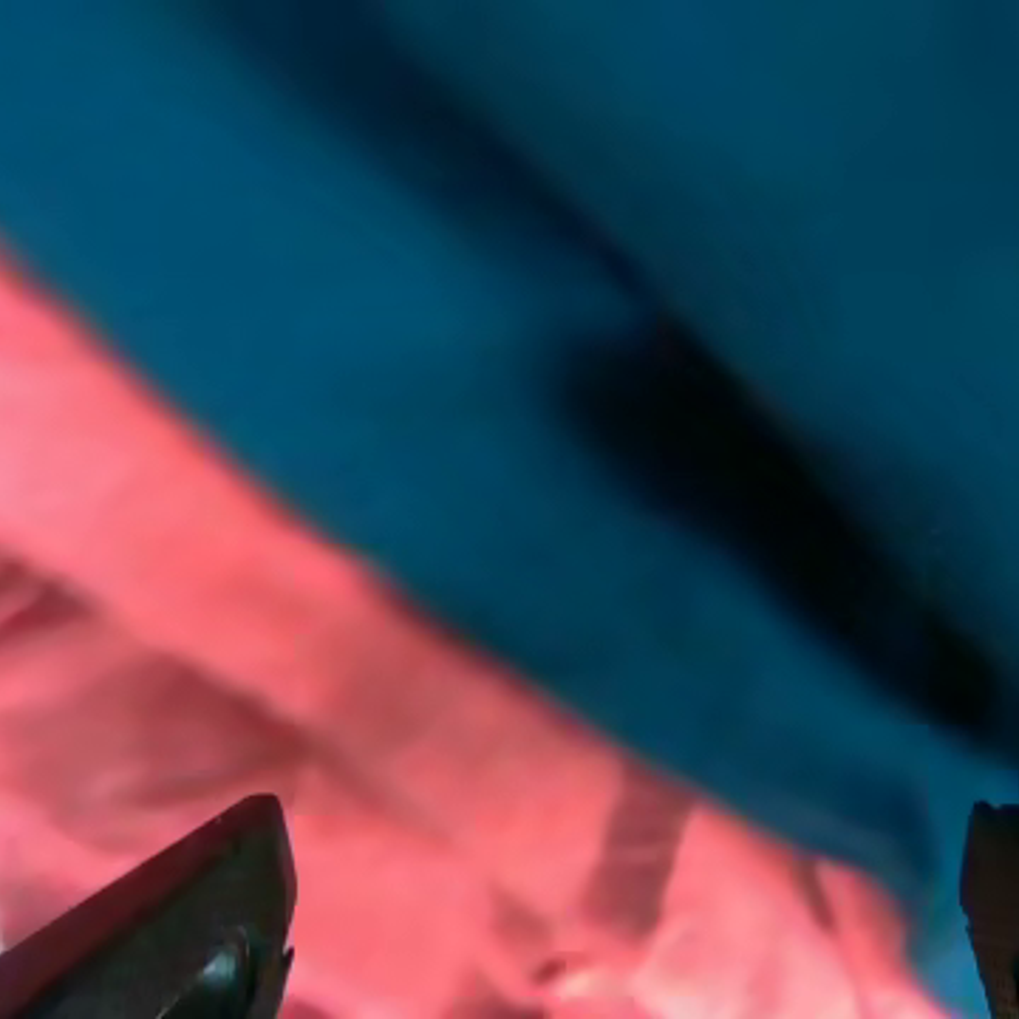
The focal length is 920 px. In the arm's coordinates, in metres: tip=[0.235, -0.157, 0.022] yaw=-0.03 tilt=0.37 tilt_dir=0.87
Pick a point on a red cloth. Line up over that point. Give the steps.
Red cloth: pixel (315, 765)
Going straight down, the gripper lands at: (609, 766)
Offset right in the picture ≈ -0.035 m
Offset up in the picture ≈ 0.003 m
Picture right, in the arm's axes = (cos(yaw), sin(yaw)) = (cos(-0.03), sin(-0.03)) = (1.000, -0.030)
Picture up, in the arm's axes = (-sin(yaw), cos(yaw)) = (0.030, 1.000)
Move = offset right * picture right + offset up * picture up = -0.035 * (1.000, -0.030) + 0.003 * (0.030, 1.000) = (-0.035, 0.004) m
Target = tip + move = (0.235, -0.157) + (-0.035, 0.004) = (0.200, -0.153) m
Distance to move = sqrt((-0.035)^2 + 0.004^2) = 0.035 m
Lined up to begin with (within 0.02 m)? 0.035 >= 0.02, so no
